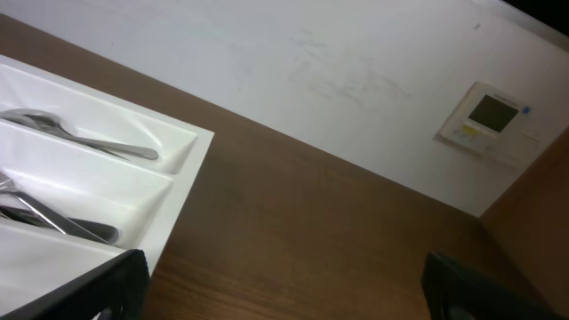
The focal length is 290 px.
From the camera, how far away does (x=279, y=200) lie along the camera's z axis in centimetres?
41.7

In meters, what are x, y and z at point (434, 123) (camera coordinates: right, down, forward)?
(0.320, -0.075, 0.602)

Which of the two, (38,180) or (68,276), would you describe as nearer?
(68,276)

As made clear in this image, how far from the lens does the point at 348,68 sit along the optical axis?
1.843 feet

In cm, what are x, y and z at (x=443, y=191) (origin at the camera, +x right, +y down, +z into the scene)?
(37.9, 7.7, 67.5)

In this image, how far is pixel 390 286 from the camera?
14.31 inches

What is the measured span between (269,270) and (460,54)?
0.524 m

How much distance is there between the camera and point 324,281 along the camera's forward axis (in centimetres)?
32.5

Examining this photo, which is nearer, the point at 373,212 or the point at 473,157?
the point at 373,212

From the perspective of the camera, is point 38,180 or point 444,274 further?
point 38,180

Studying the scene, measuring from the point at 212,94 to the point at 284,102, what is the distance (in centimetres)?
14.9

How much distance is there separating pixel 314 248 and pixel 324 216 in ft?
0.249

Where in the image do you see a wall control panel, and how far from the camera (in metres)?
(493, 120), 0.588 metres

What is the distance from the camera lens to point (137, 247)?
0.219 m

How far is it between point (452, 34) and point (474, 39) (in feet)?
0.142

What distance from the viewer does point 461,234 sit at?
1.894 ft

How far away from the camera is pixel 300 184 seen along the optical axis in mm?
478

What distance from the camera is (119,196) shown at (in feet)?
0.971
